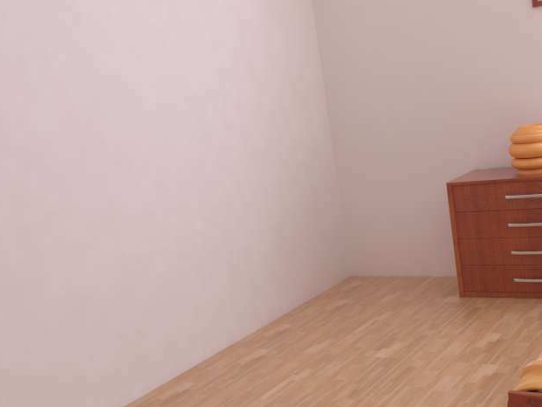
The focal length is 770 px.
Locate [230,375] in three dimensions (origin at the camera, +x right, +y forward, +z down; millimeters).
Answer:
(-180, 3463, 772)

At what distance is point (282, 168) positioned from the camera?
4.36 metres

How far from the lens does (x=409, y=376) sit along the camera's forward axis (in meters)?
3.11

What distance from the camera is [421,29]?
4.36 m

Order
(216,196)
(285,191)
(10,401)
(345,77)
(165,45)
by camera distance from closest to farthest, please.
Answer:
(10,401), (165,45), (216,196), (285,191), (345,77)

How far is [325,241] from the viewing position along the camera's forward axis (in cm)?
470

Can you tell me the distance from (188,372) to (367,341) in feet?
2.78

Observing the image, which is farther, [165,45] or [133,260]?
[165,45]

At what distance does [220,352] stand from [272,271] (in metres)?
0.62

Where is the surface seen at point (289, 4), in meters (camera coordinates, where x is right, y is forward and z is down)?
(0.11, 4.50, -1.14)

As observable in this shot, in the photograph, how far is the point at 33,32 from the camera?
9.90ft

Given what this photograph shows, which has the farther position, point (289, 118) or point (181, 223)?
point (289, 118)

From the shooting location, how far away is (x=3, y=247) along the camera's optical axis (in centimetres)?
285

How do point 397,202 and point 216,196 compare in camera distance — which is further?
point 397,202

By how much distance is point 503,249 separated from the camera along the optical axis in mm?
3916

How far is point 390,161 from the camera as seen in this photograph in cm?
462

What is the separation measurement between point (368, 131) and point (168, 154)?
152cm

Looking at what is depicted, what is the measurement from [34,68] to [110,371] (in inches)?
49.7

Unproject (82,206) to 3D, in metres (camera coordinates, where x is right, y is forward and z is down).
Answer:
(-0.77, 3.16, 0.01)

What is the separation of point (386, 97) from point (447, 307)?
4.37ft

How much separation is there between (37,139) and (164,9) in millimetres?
990

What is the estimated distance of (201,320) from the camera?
3723 mm

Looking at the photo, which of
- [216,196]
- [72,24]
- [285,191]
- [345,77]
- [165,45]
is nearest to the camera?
[72,24]
